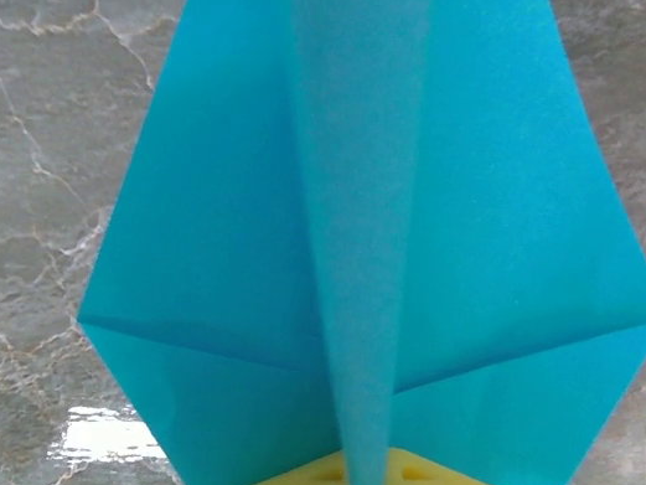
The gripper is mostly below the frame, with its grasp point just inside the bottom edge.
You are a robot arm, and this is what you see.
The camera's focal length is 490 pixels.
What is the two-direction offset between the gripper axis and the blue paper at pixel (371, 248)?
1 mm left, then 41 mm up
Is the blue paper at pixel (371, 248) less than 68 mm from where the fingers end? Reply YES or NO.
YES
